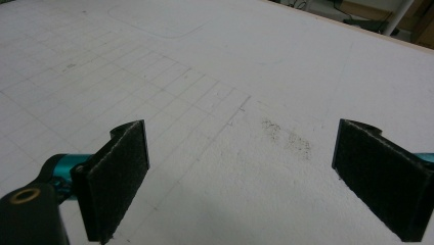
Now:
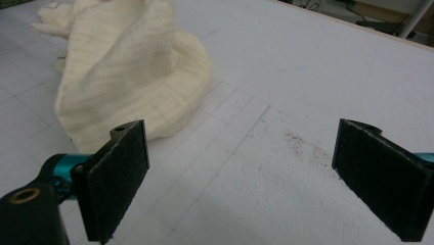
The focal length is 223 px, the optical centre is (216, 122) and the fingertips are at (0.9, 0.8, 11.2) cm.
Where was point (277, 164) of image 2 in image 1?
[255, 149]
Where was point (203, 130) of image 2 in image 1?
[185, 119]
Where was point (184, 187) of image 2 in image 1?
[167, 171]
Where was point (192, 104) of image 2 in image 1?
[176, 96]
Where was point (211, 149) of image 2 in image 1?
[192, 136]
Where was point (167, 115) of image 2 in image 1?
[151, 107]
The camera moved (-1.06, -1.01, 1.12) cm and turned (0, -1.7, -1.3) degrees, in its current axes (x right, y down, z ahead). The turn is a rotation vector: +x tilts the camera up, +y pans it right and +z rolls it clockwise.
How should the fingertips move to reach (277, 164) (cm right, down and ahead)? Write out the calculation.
Match in image 1: (255, 149)
Lens distortion: small
Without the rotation = (255, 149) rotated by (0, 1.7, 1.3) degrees = (261, 150)
Shift in x = 261 − 277 = -16 px
Pixels from centre = 261 − 216 = 45 px
Depth = (focal length × move right − pixels from centre × move ahead) / shift = (223 × (-1.06) − 45 × 1.12) / (-16) = (-236.38 − 50.4) / (-16) = -286.78 / (-16) = 17.9 cm
Right of the camera = (x − centre x) × depth / focal length = (277 − 216) × 17.9 / 223 = 4.9 cm
Down from the camera = (y − centre y) × depth / focal length = (164 − 122) × 17.9 / 223 = 3.4 cm
Offset = (right, down, depth) − fingertips = (4.9, 3.4, 17.9) − (0.9, 0.8, 11.2) = (4.0, 2.6, 6.7) cm
Between the fingers? no
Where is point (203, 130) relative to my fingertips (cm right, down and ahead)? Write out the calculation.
Match in image 1: (185, 119)
Lens distortion: small
Without the rotation = (185, 119) rotated by (0, 1.7, 1.3) degrees = (192, 118)
Shift in y = 118 − 130 = -12 px
Pixels from centre = 118 − 122 = -4 px
Depth = (focal length × move down − pixels from centre × move ahead) / shift = (223 × (-1.01) − (-4) × 1.12) / (-12) = (-225.23 − (-4.48)) / (-12) = -220.75 / (-12) = 18.4 cm
Right of the camera = (x − centre x) × depth / focal length = (203 − 216) × 18.4 / 223 = -1.1 cm
Down from the camera = (y − centre y) × depth / focal length = (130 − 122) × 18.4 / 223 = 0.7 cm
Offset = (right, down, depth) − fingertips = (-1.1, 0.7, 18.4) − (0.9, 0.8, 11.2) = (-2.0, -0.1, 7.2) cm
Between the fingers? no
